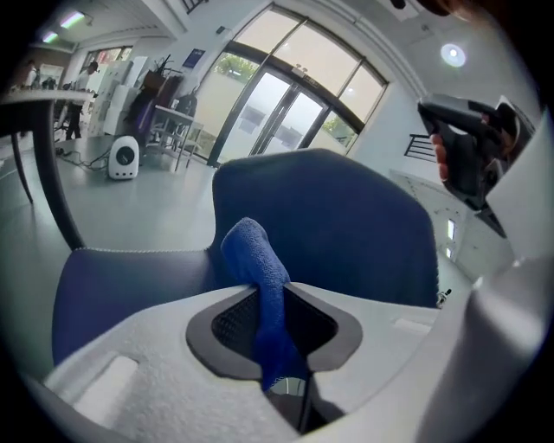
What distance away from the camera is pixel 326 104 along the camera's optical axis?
2.068m

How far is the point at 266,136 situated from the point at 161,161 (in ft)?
6.271

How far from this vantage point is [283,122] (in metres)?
2.243

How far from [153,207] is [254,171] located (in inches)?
43.95

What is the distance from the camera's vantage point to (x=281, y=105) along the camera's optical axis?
207.1 cm

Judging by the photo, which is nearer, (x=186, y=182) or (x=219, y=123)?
(x=186, y=182)

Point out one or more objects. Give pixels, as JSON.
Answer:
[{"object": "cloth", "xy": [259, 272]}]

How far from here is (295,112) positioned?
215.7 centimetres

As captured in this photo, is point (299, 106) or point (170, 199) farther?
point (299, 106)

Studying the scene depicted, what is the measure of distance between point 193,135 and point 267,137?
149.8 cm

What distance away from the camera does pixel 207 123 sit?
6.834ft

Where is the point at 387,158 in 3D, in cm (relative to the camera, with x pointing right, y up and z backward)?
(272.1, 146.3, -238.9)

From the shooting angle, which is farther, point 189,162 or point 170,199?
point 189,162

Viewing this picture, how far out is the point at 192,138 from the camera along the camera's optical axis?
2.124 m

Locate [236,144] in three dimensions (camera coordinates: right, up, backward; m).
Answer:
(-0.758, 1.515, -2.352)

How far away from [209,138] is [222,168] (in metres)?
2.773

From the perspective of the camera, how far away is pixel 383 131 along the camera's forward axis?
2.106m

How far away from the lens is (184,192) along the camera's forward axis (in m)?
1.253
